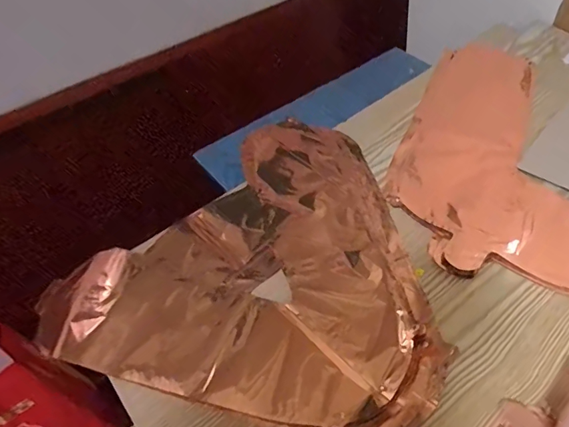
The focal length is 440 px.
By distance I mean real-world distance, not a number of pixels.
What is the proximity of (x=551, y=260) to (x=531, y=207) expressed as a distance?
0.236 ft

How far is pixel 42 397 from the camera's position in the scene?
95.0cm

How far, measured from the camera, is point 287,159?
1.839 ft

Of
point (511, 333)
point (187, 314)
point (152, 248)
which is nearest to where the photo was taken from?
point (511, 333)

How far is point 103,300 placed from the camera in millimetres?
470

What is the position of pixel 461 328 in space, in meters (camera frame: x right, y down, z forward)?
(0.164, 0.107, 0.392)

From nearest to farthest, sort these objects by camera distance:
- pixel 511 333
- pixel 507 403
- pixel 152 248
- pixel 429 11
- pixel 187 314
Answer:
pixel 507 403 → pixel 511 333 → pixel 187 314 → pixel 152 248 → pixel 429 11

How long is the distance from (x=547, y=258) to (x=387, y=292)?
0.556 ft

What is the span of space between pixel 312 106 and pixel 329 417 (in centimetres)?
46.6

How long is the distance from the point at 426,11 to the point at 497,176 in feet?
2.306

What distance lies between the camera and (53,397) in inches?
38.15

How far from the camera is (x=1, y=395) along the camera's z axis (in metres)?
0.888

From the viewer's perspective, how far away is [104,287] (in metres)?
0.474

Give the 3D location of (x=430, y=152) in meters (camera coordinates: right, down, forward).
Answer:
(0.191, -0.080, 0.556)

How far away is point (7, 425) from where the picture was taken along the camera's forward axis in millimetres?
947

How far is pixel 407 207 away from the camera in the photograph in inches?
19.33

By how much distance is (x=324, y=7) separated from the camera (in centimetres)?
95.5

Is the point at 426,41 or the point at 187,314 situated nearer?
the point at 187,314

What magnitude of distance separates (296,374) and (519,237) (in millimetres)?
269

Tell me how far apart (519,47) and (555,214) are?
36.0 centimetres

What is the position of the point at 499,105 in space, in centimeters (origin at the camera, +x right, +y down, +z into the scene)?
(30.8, -15.4, 59.9)

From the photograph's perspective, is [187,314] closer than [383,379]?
No
